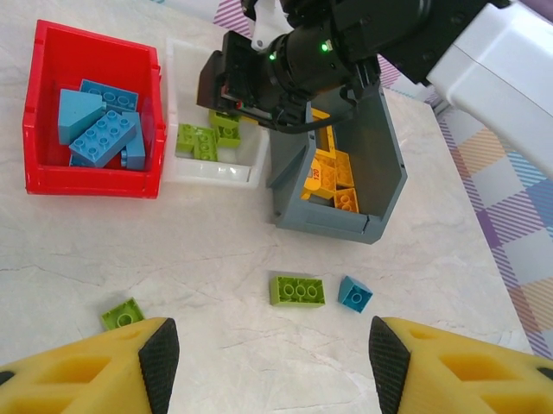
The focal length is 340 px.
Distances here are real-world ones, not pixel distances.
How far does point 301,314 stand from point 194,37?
0.475m

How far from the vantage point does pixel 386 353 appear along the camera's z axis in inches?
3.19

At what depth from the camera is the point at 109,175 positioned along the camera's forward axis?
340 millimetres

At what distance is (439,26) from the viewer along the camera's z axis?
0.189 metres

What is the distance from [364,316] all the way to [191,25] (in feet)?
1.783

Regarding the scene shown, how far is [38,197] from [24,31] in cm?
24.2

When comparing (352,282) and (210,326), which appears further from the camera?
(352,282)

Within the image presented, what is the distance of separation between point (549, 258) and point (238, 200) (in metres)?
0.610

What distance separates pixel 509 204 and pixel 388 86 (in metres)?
0.372

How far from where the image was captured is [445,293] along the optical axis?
1.781 feet

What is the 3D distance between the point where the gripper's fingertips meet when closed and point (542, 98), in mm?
190

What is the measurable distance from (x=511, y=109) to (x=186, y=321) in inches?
12.77

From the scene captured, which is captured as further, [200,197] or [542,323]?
[542,323]

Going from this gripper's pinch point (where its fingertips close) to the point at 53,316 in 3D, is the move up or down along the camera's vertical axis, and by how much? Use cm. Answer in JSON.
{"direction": "down", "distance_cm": 6.2}

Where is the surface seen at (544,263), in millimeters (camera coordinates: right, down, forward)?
(522, 106, 641)

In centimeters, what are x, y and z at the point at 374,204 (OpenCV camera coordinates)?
(14.7, -0.5, 48.4)

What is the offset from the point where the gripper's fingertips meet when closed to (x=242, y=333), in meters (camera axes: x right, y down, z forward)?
(-0.033, 0.102, 0.277)

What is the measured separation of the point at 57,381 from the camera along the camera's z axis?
0.065 m

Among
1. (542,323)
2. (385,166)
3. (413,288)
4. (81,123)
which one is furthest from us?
(542,323)

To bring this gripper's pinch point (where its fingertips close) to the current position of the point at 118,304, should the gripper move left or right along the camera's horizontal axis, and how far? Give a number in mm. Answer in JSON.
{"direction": "left", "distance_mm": 140}

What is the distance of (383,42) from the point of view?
0.204 meters

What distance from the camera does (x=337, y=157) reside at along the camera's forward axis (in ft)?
1.771

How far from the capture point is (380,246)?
52.8cm

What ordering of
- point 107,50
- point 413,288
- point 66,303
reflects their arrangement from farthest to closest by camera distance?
point 413,288
point 107,50
point 66,303

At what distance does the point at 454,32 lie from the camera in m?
0.186

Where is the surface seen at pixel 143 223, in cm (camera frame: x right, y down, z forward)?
(-14.3, 1.8, 37.8)

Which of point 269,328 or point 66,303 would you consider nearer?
point 66,303
